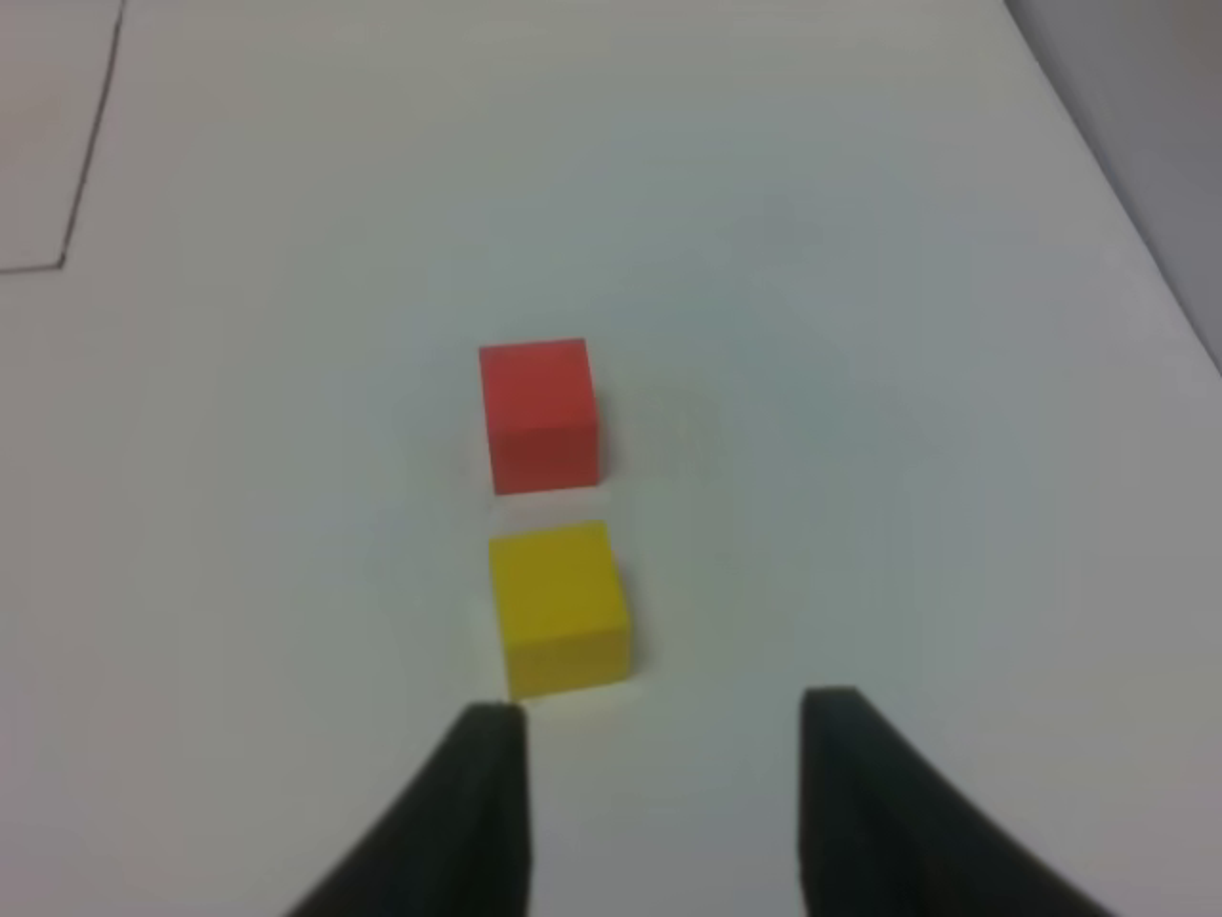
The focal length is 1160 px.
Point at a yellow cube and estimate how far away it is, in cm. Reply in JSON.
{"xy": [558, 608], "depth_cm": 36.9}
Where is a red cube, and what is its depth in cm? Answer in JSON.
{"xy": [543, 413], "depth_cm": 41.6}
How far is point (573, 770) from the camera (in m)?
0.377
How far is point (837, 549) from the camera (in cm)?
43.8
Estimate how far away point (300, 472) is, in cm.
44.5
